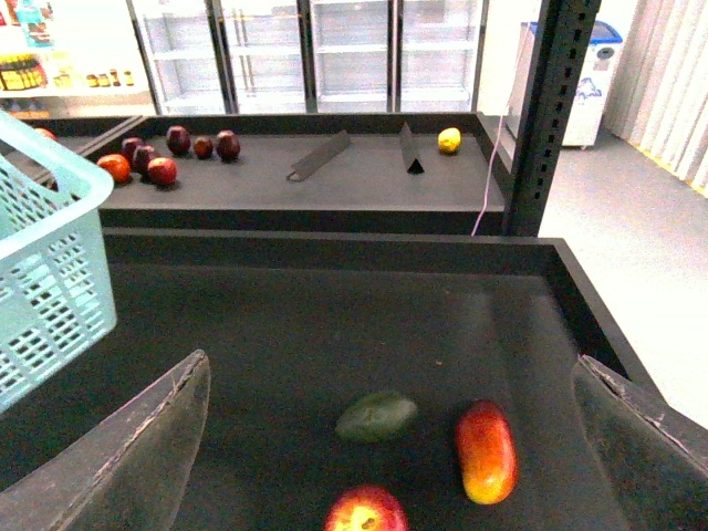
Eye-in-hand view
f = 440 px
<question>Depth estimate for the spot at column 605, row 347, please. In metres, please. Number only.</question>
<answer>0.586</answer>
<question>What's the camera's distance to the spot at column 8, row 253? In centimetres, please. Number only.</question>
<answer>31.3</answer>
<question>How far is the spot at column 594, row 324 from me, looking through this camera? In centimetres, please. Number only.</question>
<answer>62.1</answer>
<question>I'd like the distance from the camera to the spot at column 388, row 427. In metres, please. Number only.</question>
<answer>0.498</answer>
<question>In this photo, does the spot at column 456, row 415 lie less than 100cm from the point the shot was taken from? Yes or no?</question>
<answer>Yes.</answer>
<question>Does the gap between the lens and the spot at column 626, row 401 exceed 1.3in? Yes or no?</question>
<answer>Yes.</answer>
